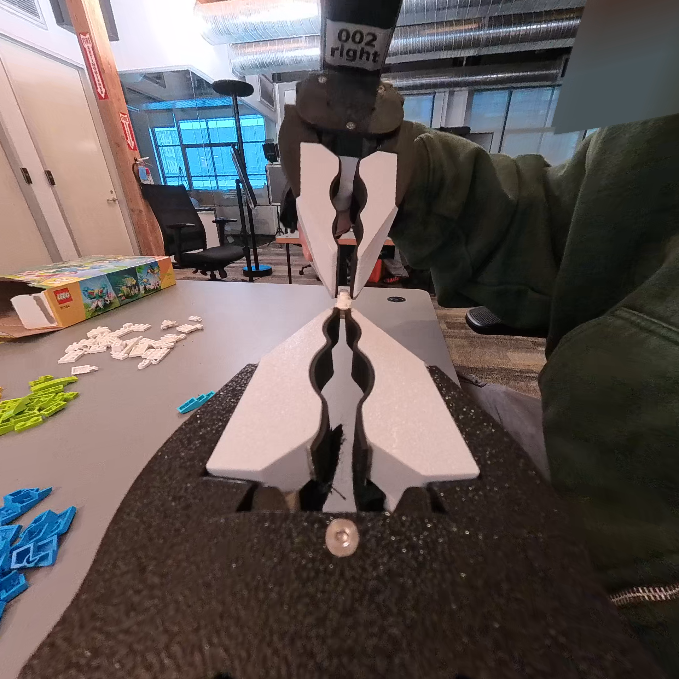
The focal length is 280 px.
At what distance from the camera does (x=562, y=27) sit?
355.0 centimetres

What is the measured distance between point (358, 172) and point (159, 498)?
193 millimetres

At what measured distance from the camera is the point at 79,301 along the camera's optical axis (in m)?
0.436

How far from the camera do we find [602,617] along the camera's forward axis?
0.044 m

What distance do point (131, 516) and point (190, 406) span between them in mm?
215

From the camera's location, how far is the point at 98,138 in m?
3.908

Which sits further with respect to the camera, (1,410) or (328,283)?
(1,410)

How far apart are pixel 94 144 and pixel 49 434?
18.020 ft

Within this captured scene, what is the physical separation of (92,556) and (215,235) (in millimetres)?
4868

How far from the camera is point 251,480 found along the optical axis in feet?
0.205

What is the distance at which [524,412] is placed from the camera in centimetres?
36.6

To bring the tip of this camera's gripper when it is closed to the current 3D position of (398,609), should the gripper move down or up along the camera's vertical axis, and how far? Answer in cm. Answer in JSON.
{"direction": "down", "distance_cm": 5.5}

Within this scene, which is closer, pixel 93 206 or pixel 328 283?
pixel 328 283

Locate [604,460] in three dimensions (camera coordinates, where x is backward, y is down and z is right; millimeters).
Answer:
(-187, 79, 174)

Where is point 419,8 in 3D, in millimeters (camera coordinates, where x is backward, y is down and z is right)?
(-3315, -3850, 932)

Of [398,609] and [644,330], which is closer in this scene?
[398,609]

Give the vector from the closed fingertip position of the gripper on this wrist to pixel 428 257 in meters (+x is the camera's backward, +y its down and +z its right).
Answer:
(-0.175, -0.078, 0.102)

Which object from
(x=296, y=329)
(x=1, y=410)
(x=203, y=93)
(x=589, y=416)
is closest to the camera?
(x=589, y=416)

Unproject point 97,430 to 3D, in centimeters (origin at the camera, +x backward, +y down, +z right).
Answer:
(-23.0, 7.3, -19.6)

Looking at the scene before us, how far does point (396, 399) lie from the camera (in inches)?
3.25

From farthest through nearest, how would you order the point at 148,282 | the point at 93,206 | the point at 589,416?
the point at 93,206
the point at 148,282
the point at 589,416

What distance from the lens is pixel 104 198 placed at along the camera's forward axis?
4.036 meters

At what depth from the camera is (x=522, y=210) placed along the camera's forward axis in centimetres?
29.6

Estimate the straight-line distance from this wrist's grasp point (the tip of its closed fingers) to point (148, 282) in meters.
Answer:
0.571

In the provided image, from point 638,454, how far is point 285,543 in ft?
0.724

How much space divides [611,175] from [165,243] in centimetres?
275.3

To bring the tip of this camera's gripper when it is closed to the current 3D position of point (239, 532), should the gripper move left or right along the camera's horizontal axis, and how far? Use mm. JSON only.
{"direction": "left", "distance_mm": 18}
